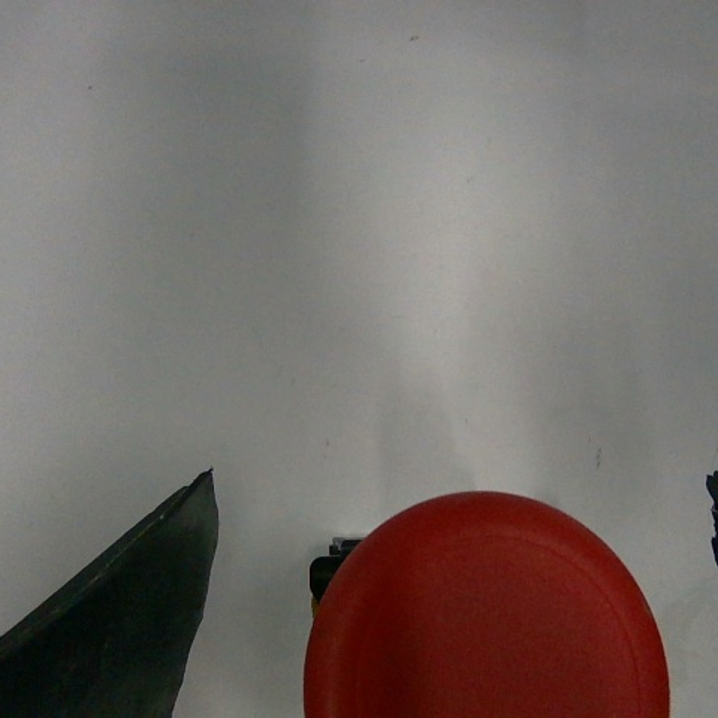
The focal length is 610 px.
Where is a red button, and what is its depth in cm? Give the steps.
Pixel: (480, 606)
Opposite edges: (320, 605), (646, 605)
Size in the image = 646 - 320 = 326 px
Real size ≈ 3.8 cm
Distance = focal length · real size / size in the image = 610 · 3.8 / 326 = 7.1 cm
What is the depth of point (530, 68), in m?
0.174
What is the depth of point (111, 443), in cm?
13.5
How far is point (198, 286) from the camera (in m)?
0.146
